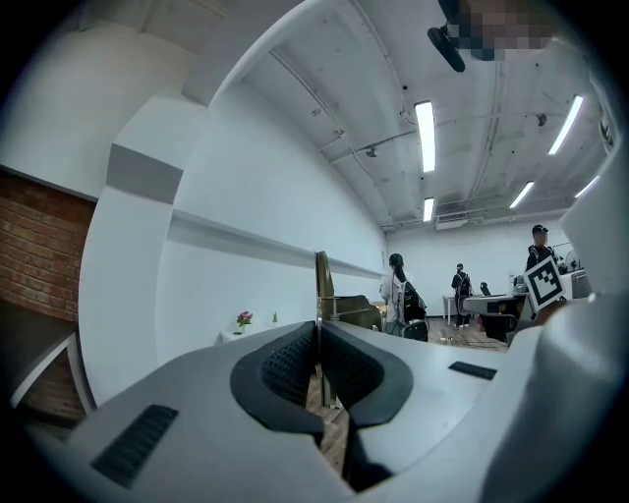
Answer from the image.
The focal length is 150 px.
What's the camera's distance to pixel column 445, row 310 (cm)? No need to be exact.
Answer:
364 cm
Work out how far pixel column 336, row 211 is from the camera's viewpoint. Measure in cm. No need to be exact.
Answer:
223 cm
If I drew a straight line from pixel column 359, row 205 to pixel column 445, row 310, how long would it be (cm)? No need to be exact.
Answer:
435 cm
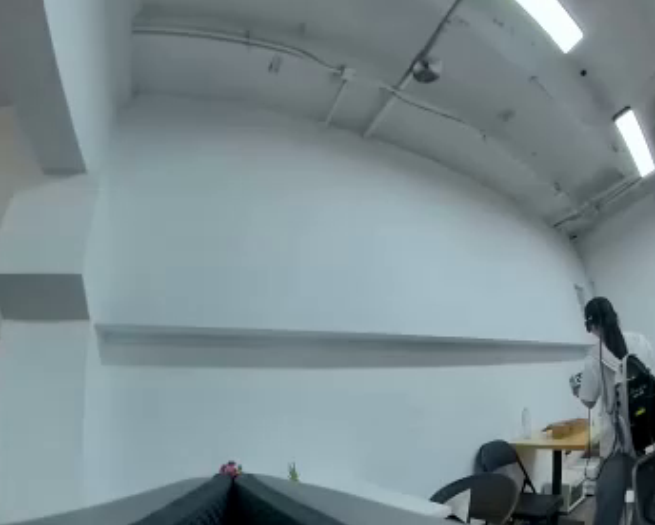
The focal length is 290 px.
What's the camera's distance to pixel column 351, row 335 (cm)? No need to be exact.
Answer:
153 cm
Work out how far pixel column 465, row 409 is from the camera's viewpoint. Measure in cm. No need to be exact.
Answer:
184 cm
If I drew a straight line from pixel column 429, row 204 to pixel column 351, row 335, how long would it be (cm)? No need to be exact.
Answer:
135 cm
